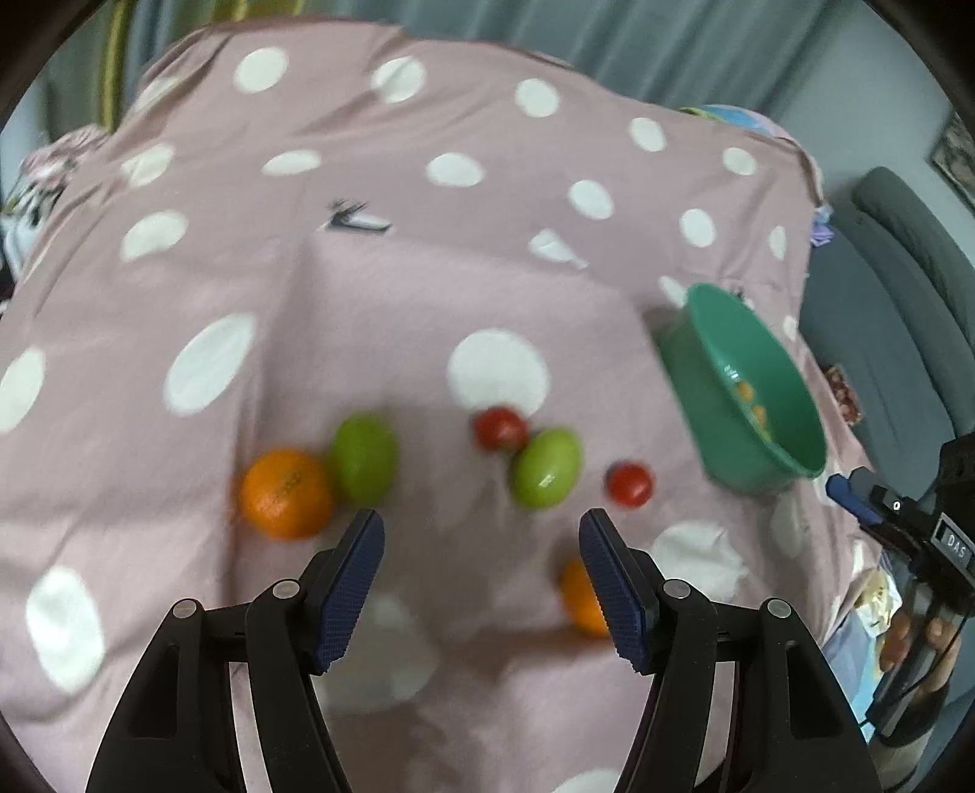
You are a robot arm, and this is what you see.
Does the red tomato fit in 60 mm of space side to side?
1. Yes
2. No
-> 1
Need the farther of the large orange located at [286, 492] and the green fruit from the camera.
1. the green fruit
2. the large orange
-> 1
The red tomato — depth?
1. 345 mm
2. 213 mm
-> 2
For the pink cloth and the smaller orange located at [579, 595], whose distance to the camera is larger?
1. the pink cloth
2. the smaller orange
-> 1
